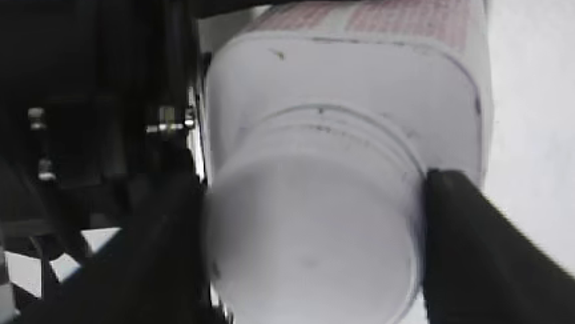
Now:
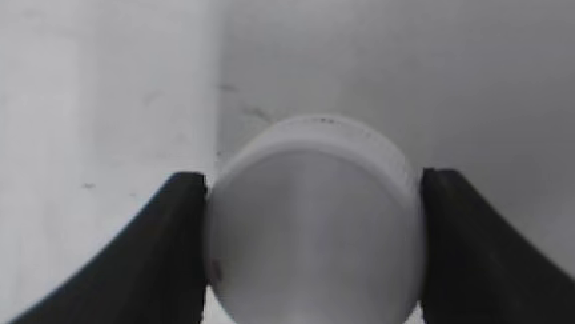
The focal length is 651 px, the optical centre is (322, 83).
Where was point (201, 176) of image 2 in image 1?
on the gripper
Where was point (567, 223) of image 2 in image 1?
out of view
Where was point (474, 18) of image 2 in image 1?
out of view
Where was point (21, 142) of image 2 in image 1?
out of view
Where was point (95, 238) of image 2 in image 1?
out of view
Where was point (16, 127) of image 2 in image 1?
out of view
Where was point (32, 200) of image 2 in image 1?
out of view
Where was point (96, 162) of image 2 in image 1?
out of view
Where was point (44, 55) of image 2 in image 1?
out of view
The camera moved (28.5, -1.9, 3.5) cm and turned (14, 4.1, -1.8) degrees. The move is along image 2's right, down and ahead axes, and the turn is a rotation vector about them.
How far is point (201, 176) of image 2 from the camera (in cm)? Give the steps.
Same point in image 1: it moves with the camera, so can't triangulate
Estimated depth: about 11.5 cm
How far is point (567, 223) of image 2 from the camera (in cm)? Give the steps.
Same point in image 1: out of view, so can't triangulate
Estimated depth: about 12.1 cm
